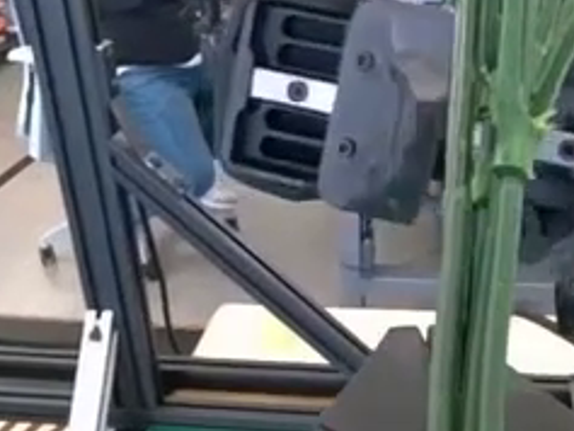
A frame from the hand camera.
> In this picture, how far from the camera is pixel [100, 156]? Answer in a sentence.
From the lens, pixel [100, 156] is about 0.527 meters away.
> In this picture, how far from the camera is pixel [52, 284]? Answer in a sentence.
From the lens, pixel [52, 284] is about 2.563 meters away.
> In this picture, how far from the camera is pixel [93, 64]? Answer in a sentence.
From the lens, pixel [93, 64] is about 0.502 meters away.
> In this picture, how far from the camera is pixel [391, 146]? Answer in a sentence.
From the lens, pixel [391, 146] is about 0.207 meters away.
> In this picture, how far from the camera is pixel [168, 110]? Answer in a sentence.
From the lens, pixel [168, 110] is about 2.222 meters away.
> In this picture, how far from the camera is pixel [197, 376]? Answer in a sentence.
From the lens, pixel [197, 376] is about 0.639 meters away.
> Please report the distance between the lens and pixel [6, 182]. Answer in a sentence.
Looking through the camera, pixel [6, 182] is about 3.409 meters away.
